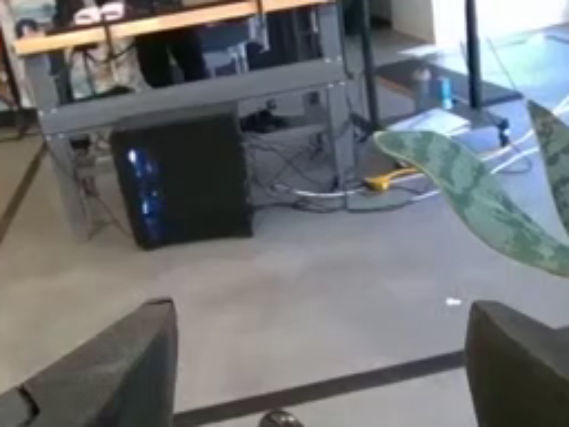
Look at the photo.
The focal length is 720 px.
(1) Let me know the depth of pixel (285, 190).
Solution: Maybe 3.26 m.
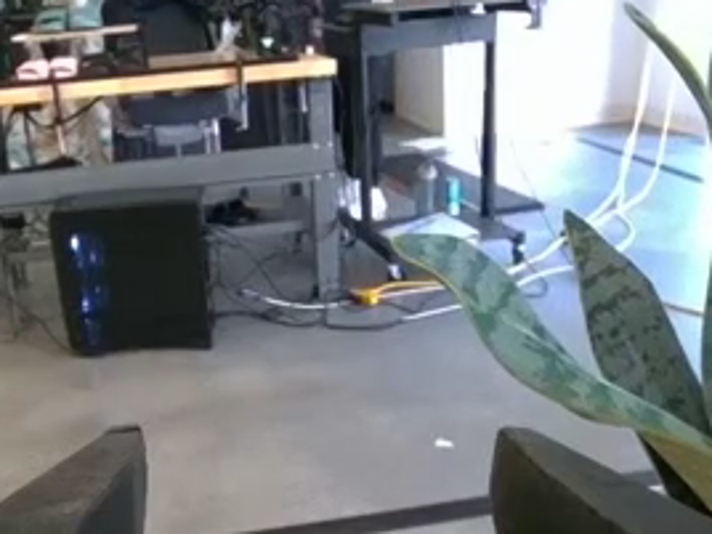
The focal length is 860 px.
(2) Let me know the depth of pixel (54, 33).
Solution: Maybe 2.72 m.
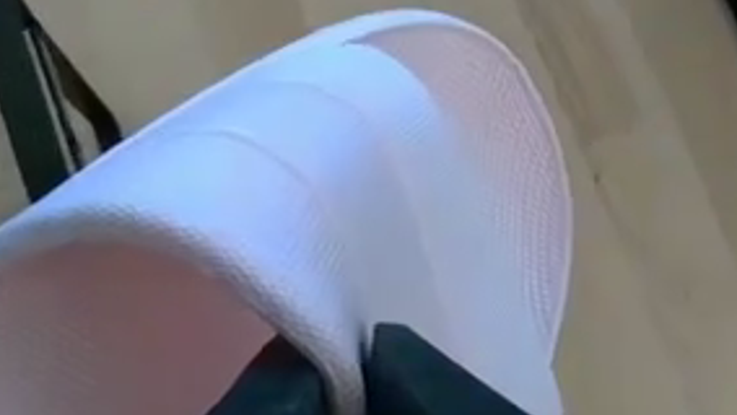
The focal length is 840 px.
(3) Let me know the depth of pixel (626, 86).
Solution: Maybe 0.41 m.
